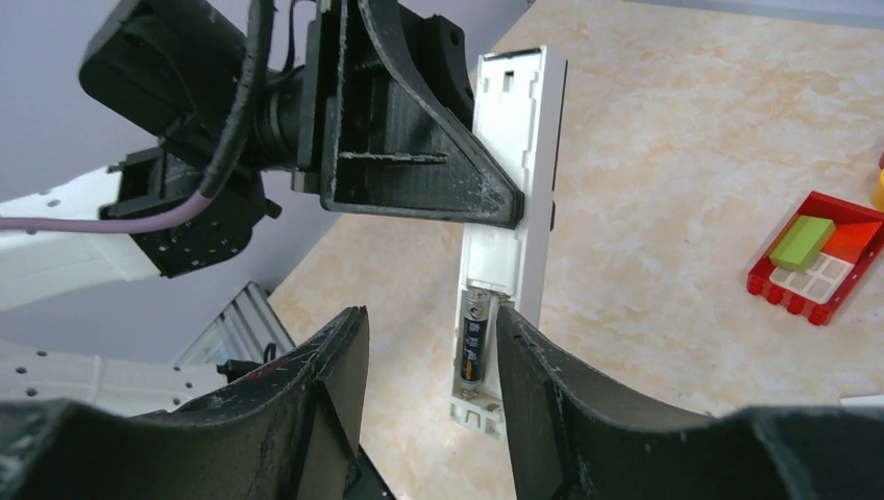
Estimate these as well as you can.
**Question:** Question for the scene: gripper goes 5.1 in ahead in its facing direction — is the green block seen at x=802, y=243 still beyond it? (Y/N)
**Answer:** Y

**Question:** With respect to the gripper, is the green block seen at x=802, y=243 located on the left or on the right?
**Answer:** Right

